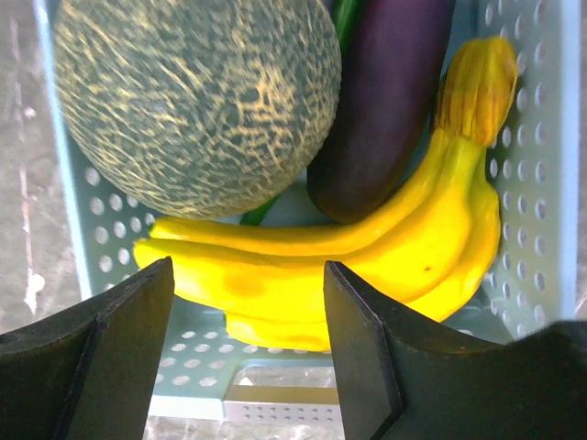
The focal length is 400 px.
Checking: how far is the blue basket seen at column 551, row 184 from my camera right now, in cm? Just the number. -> 15.9
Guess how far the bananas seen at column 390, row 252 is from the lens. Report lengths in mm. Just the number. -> 183
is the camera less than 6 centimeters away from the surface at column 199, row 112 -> No
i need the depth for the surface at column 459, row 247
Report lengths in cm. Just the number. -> 18.0
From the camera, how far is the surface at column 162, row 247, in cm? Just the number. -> 18.8
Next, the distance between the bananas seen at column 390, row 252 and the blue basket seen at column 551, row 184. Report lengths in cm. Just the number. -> 6.7
